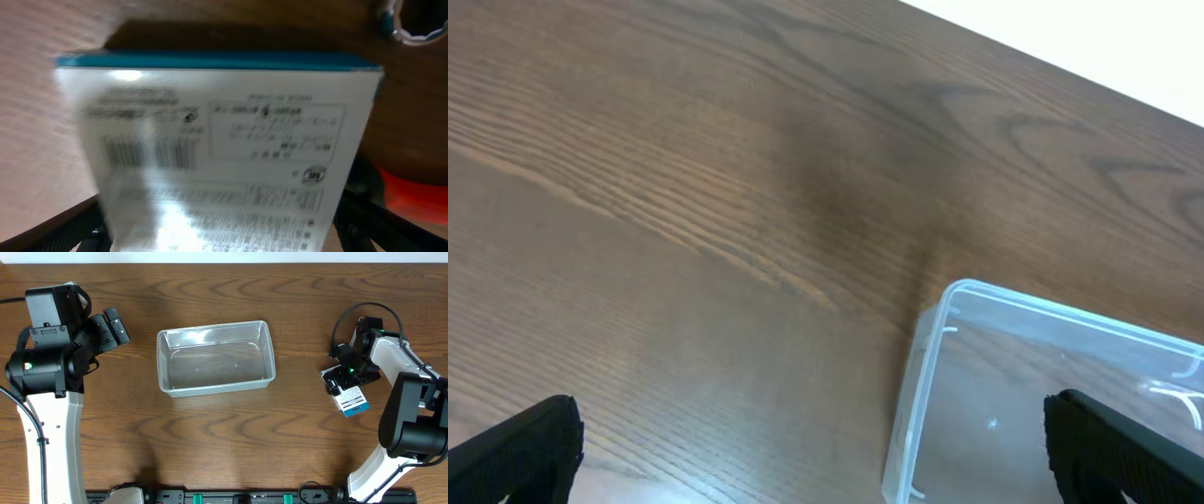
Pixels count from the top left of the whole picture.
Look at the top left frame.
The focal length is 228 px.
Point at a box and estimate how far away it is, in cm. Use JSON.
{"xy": [218, 154], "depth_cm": 6.5}
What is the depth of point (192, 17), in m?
0.065
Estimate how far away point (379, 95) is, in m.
0.074
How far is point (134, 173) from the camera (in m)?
0.069
